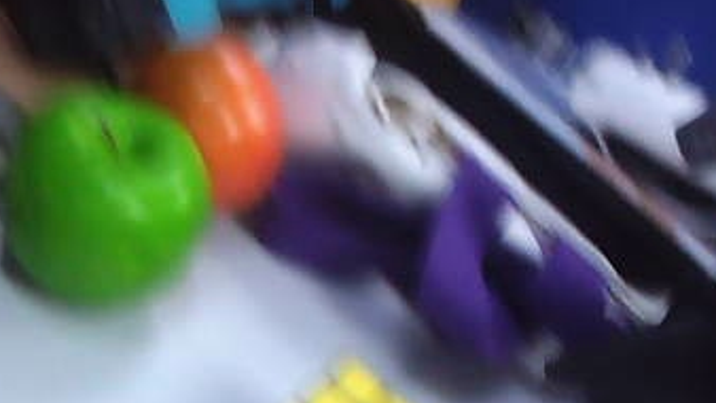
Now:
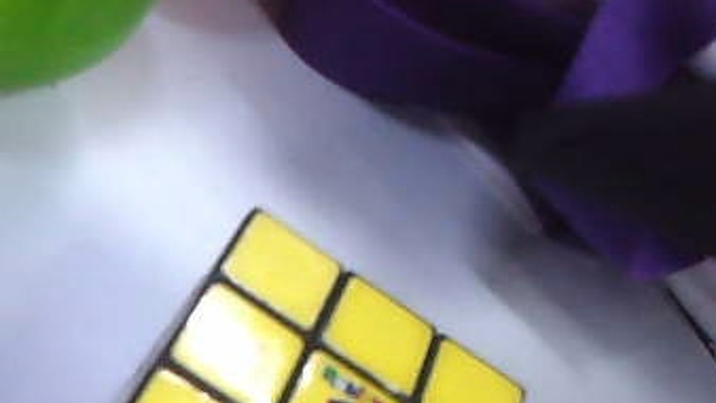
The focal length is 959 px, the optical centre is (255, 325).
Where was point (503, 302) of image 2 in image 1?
[418, 389]
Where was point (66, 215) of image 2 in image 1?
[164, 369]
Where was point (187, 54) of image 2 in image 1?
[208, 269]
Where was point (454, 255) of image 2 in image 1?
[384, 365]
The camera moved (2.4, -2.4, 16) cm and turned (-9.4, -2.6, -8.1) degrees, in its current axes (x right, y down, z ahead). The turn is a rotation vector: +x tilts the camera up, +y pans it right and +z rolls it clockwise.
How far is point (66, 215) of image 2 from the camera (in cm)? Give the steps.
In image 1: (164, 369)
Lens distortion: small
Corrected for the turn = (164, 369) rotated by (9.4, 2.6, 8.1) degrees = (213, 201)
Parallax in x = 213 - 66 = 147 px
Pixels from centre = 213 - 255 = -42 px
Depth = (focal length * move right - pixels from centre * move ahead) / parallax = (959 * 2.4 - (-42) * 16) / 147 = (2301.6 - (-672)) / 147 = 2973.6 / 147 = 20.2 cm
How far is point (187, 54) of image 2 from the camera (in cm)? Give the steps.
In image 1: (208, 269)
Lens distortion: small
Corrected for the turn = (208, 269) rotated by (9.4, 2.6, 8.1) degrees = (271, 106)
Parallax in x = 271 - 187 = 84 px
Pixels from centre = 271 - 255 = 16 px
Depth = (focal length * move right - pixels from centre * move ahead) / parallax = (959 * 2.4 - 16 * 16) / 84 = (2301.6 - 256) / 84 = 2045.6 / 84 = 24.4 cm
